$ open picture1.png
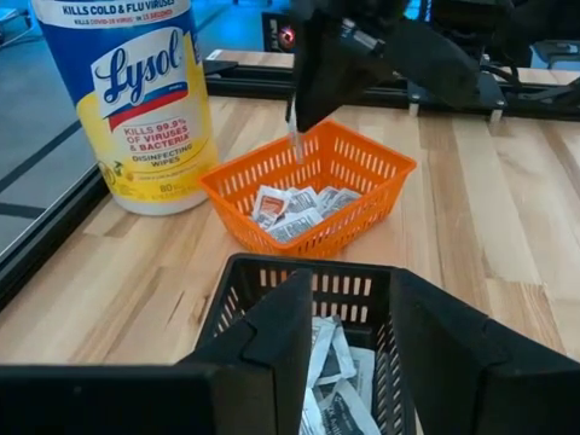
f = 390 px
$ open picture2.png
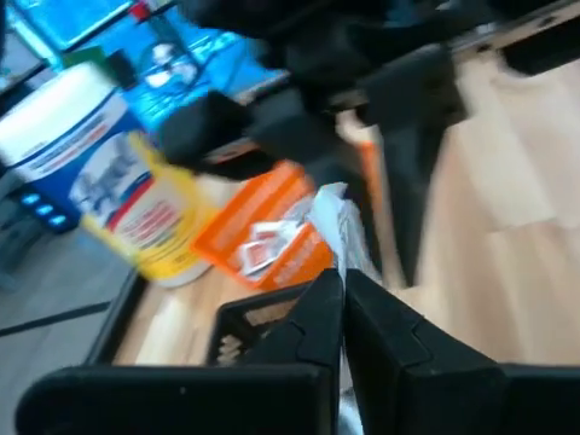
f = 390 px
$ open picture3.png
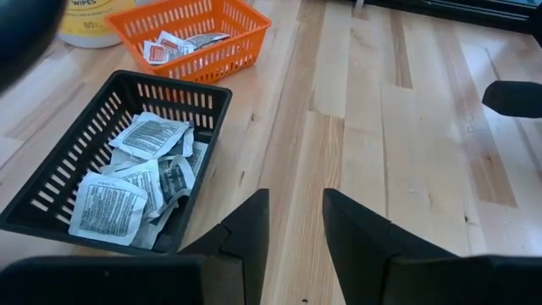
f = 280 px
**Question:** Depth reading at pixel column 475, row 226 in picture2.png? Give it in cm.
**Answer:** About 28.8 centimeters

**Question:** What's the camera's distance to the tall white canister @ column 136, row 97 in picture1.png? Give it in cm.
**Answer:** About 30.8 centimeters

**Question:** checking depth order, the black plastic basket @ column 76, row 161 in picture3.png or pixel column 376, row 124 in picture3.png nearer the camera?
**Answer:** The black plastic basket @ column 76, row 161 in picture3.png

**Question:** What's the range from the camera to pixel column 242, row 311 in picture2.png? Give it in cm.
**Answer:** About 28.0 centimeters

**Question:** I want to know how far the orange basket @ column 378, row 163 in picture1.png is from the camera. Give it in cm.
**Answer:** About 36.2 centimeters

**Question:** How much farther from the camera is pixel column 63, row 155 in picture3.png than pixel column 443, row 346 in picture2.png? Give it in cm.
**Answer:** 14.6 centimeters

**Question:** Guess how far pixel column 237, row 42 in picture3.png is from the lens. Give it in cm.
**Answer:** About 30.9 centimeters

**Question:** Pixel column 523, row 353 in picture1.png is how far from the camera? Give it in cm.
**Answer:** About 5.9 centimeters

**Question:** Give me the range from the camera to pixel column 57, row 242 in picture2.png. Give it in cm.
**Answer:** About 334.1 centimeters

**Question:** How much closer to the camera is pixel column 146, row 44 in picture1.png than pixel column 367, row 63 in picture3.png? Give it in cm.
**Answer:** 10.2 centimeters

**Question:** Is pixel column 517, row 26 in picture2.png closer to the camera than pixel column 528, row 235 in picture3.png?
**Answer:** Yes

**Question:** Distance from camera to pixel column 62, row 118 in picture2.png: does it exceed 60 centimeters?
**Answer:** No

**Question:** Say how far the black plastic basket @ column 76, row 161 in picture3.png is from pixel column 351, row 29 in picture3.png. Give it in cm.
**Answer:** About 41.9 centimeters

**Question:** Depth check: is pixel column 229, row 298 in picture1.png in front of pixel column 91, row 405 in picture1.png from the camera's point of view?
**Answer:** No

